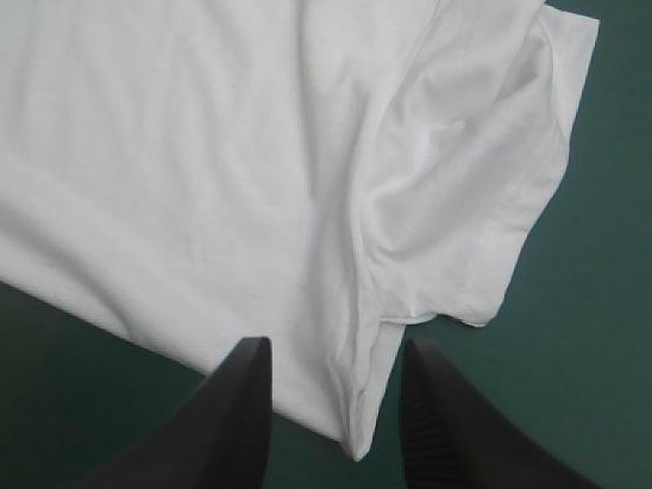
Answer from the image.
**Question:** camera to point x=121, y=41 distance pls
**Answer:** 34.6 cm

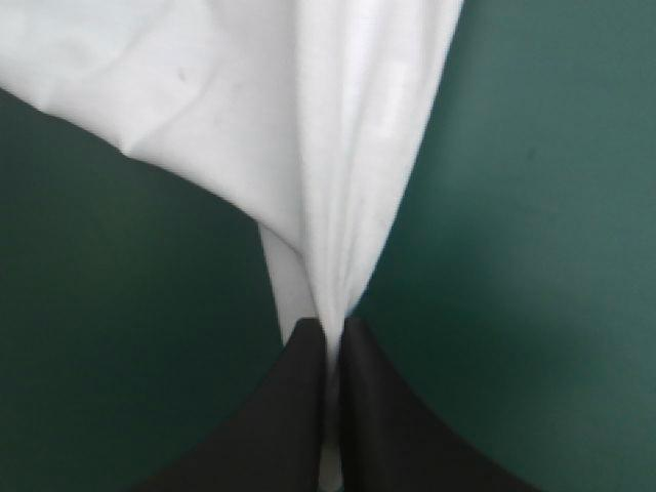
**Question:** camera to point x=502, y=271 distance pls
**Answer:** 15.1 cm

